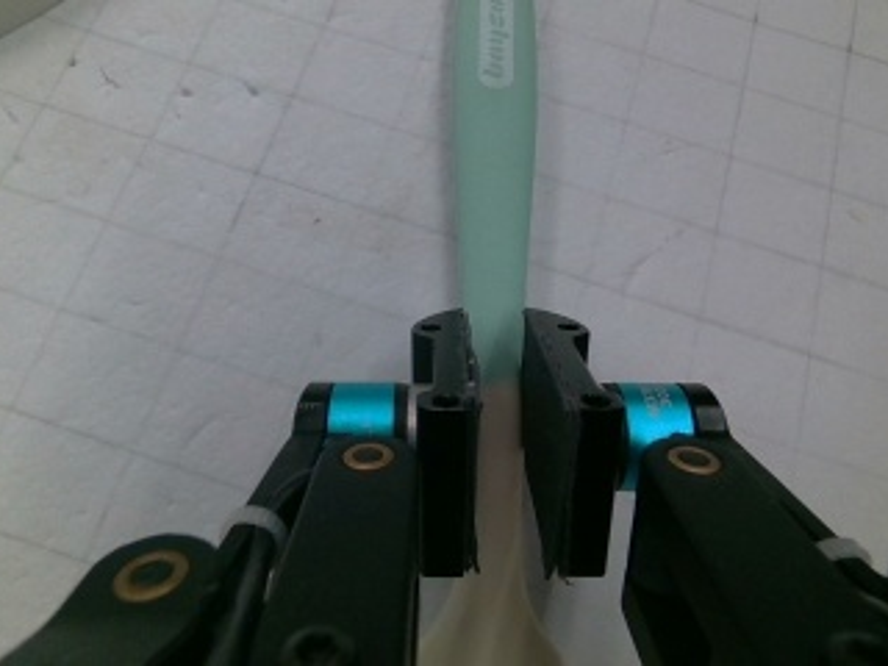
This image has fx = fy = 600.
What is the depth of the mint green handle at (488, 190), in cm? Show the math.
Real size: about 1.3 cm
Edge pixels: (457, 189), (531, 192)
Size in the image = sqrt((531 - 457)^2 + (192 - 189)^2) = 74 px
Distance from the camera = focal length * real size / size in the image = 600 * 1.3 / 74 = 10.5 cm
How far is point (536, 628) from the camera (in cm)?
9.0
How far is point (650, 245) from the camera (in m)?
0.126
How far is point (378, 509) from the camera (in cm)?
6.1
